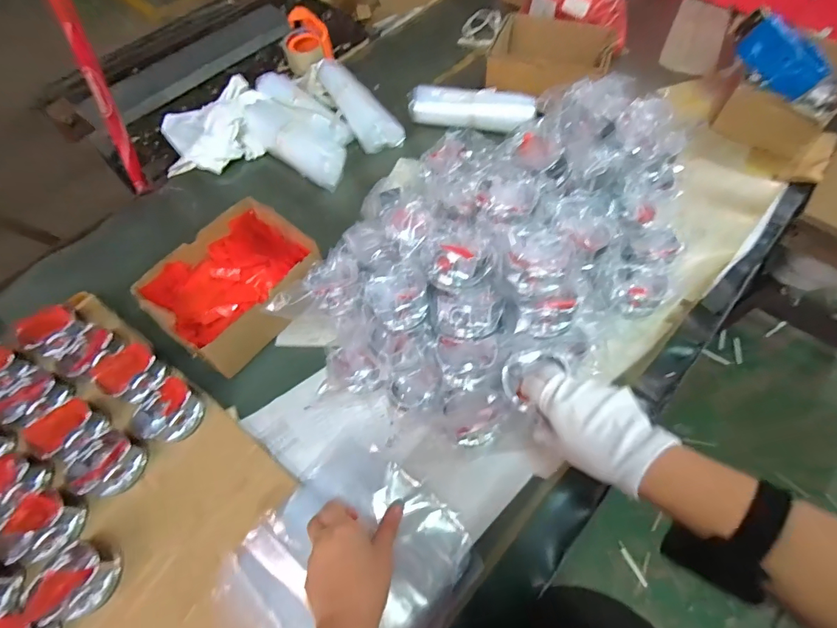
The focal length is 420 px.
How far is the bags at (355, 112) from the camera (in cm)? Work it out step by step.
Edges: (322, 60), (392, 147)
Physical size ~ 21.3 cm
Size in pixels = sqrt((392 - 322)**2 + (147 - 60)**2) = 112 px
Depth = focal length * physical size / size in pixels = 420 * 21.3 / 112 = 79.9 cm
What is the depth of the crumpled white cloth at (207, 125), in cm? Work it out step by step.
Edges: (168, 142), (260, 143)
Physical size ~ 17.0 cm
Size in pixels = sqrt((260 - 168)**2 + (143 - 142)**2) = 92 px
Depth = focal length * physical size / size in pixels = 420 * 17.0 / 92 = 77.6 cm
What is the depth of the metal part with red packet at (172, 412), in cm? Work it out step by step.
Edges: (188, 383), (137, 436)
Physical size ~ 9.1 cm
Size in pixels = sqrt((188 - 137)**2 + (436 - 383)**2) = 74 px
Depth = focal length * physical size / size in pixels = 420 * 9.1 / 74 = 51.6 cm
